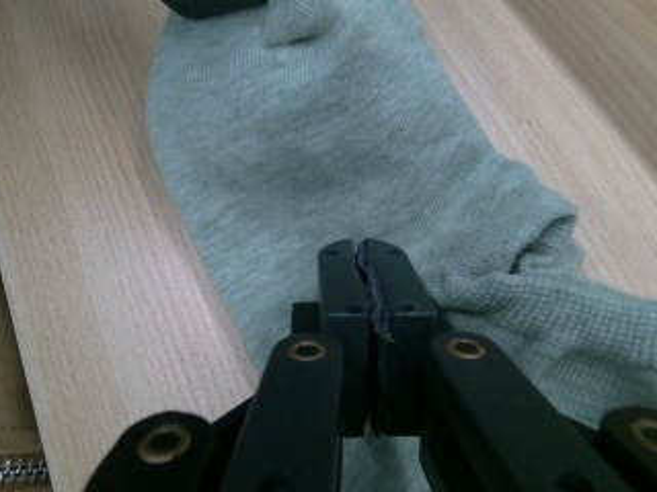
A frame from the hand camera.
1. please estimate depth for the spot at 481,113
Maybe 13.2 centimeters.
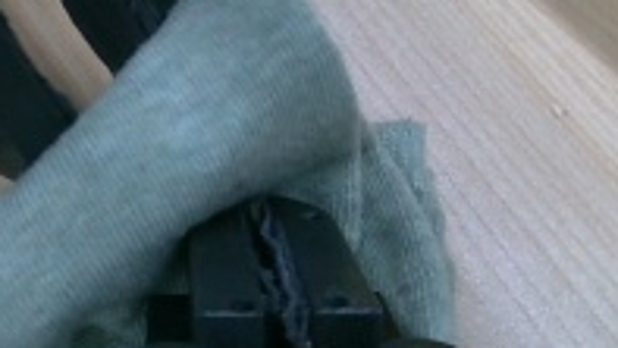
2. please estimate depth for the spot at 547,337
Maybe 12.5 centimeters.
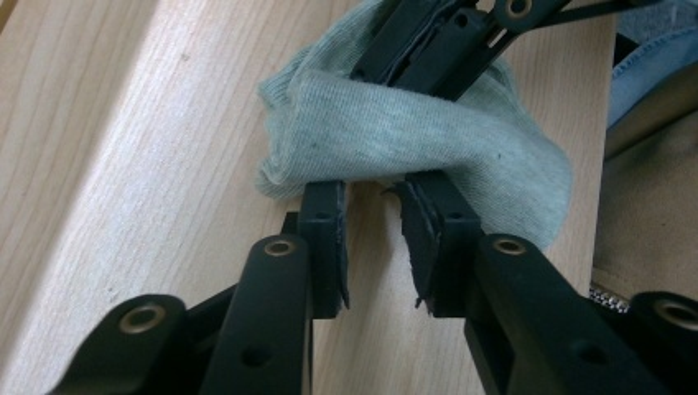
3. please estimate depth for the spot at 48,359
Maybe 10.4 centimeters.
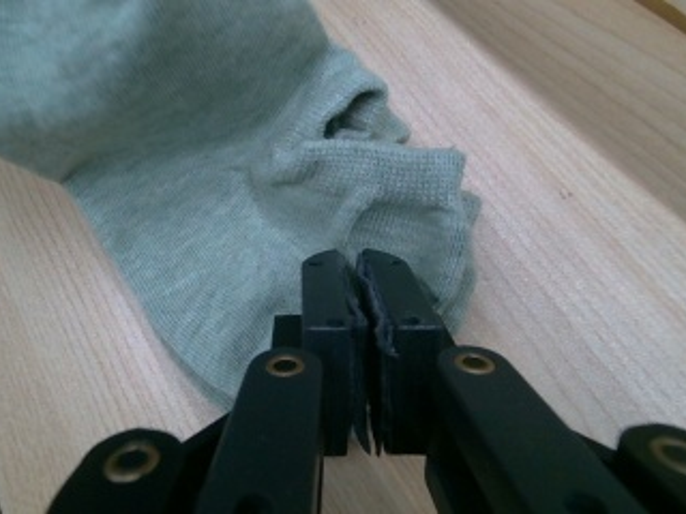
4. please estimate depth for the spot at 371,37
Maybe 14.6 centimeters.
